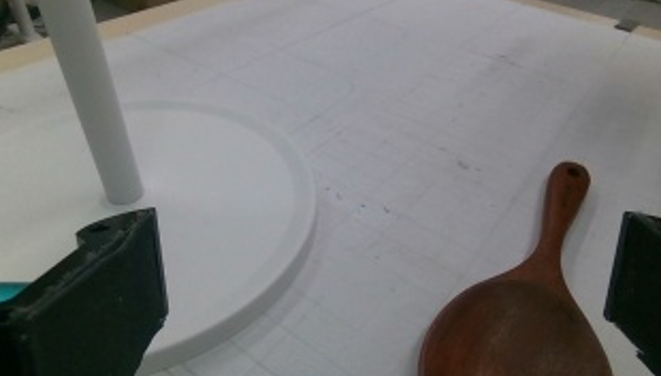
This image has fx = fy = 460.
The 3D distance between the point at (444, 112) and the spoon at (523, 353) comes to 0.225 metres.
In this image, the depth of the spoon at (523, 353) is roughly 0.183 metres.
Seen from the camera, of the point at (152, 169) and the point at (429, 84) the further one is the point at (429, 84).
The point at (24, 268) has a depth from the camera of 0.206 metres.
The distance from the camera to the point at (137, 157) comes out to 0.278 metres.
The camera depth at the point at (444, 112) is 0.368 metres.
